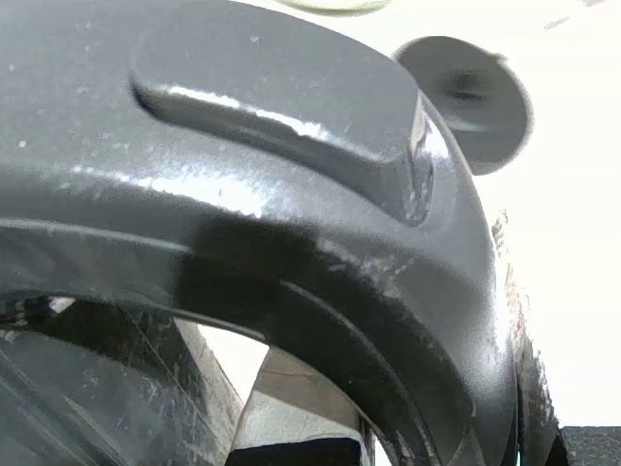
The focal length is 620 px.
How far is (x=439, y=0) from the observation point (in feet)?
1.944

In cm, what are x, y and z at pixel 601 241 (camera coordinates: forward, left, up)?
(46.8, -23.3, -0.7)

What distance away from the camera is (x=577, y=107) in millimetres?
550

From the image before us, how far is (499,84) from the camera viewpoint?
534 millimetres

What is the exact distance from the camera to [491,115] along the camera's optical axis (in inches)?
20.03

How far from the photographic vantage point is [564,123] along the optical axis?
536 mm

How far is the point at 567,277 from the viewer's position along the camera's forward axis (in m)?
0.443

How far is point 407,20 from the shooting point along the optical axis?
577 millimetres

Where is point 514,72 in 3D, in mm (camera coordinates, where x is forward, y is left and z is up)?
(560, -190, 149)

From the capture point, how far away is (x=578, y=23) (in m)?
0.620

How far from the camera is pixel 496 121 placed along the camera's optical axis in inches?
19.97

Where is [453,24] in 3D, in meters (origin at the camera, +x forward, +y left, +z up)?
(0.580, -0.136, 0.198)
